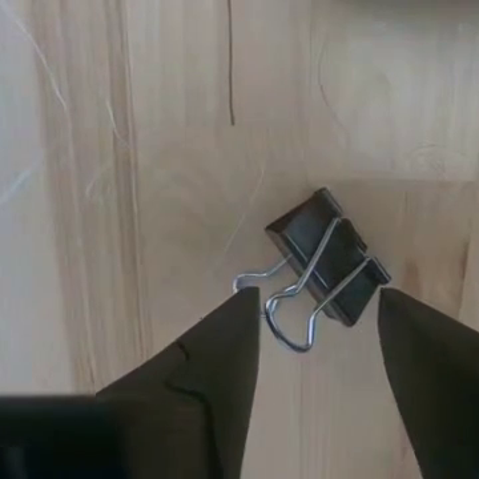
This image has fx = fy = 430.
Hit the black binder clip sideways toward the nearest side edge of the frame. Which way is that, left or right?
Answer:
right
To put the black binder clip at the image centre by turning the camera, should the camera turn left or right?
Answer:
right
